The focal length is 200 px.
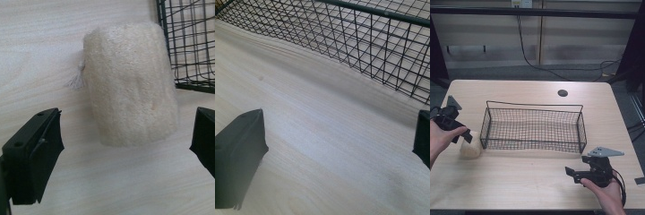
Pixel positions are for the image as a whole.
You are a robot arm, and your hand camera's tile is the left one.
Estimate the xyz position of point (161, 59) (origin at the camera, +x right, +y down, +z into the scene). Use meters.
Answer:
(0.034, -0.030, 0.123)

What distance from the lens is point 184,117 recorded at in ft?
0.65

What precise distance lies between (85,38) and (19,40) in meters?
0.07

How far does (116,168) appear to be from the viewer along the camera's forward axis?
195 millimetres

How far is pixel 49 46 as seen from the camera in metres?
0.16

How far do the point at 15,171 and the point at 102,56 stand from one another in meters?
0.08

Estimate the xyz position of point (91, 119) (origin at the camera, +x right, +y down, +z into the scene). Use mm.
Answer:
(-14, 11, 181)

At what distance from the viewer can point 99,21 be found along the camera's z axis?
16.6cm

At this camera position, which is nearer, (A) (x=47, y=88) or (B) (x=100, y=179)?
(A) (x=47, y=88)

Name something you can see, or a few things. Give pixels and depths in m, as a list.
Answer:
- sponge (129, 85): 0.119 m

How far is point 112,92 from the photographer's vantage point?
121mm

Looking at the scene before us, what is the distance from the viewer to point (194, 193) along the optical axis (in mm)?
219

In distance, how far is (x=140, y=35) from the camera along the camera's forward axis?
0.383 ft

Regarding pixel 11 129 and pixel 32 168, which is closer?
pixel 32 168

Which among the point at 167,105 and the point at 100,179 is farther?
the point at 100,179

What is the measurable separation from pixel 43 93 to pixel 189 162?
16.6 centimetres

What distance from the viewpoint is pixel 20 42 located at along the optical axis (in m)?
0.16

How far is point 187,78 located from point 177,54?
26 millimetres
